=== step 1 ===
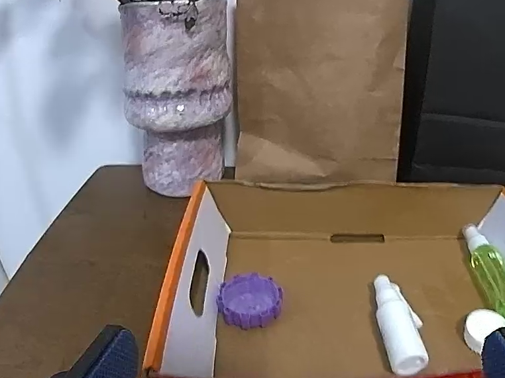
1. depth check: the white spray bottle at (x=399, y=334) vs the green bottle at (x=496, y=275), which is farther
The green bottle
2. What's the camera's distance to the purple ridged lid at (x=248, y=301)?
0.322 m
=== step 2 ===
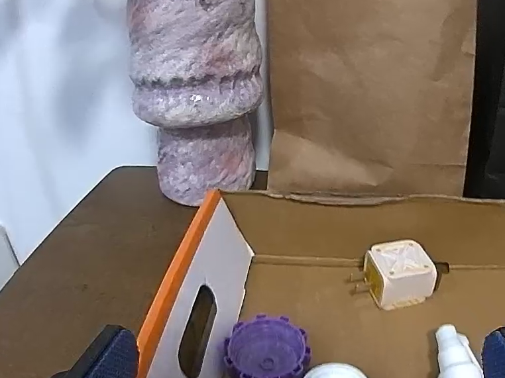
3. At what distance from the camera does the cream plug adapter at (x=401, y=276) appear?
0.277 m
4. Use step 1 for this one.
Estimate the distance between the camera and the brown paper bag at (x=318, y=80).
0.460 m
